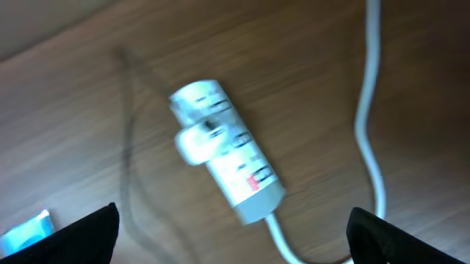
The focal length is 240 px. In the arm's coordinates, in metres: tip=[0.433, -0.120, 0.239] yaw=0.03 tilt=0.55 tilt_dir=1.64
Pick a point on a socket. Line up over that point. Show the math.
Socket: pixel (228, 166)
Going straight down, the gripper lands at: (236, 177)
Error right in the picture ≈ -0.011 m
Error up in the picture ≈ 0.014 m
Picture right, in the arm's axes = (cos(yaw), sin(yaw)) = (cos(0.03), sin(0.03)) = (1.000, 0.030)
Picture up, in the arm's axes = (-sin(yaw), cos(yaw)) = (-0.030, 1.000)
Move = error right × picture right + error up × picture up = -0.011 × (1.000, 0.030) + 0.014 × (-0.030, 1.000) = (-0.011, 0.014) m
Target = tip + move = (0.433, -0.120) + (-0.011, 0.014) = (0.422, -0.106) m
Length of the move = √((-0.011)² + 0.014²) = 0.018 m
Lined up to begin with (within 0.02 m)? 0.018 < 0.02, so yes
